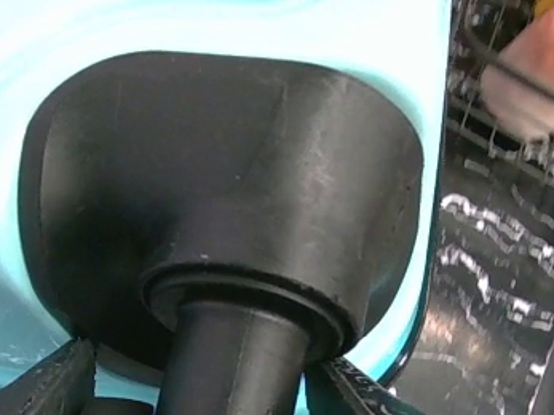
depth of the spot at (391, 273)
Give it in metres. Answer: Close to 0.148 m.
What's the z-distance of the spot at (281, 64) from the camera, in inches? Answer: 5.4 in, roughly.
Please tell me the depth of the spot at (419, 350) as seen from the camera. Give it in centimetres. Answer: Somewhere near 52.2 cm.
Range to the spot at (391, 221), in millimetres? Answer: Its depth is about 141 mm.
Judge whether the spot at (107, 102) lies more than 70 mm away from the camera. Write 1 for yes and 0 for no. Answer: 1
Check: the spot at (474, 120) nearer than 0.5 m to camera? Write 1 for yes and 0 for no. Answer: 0
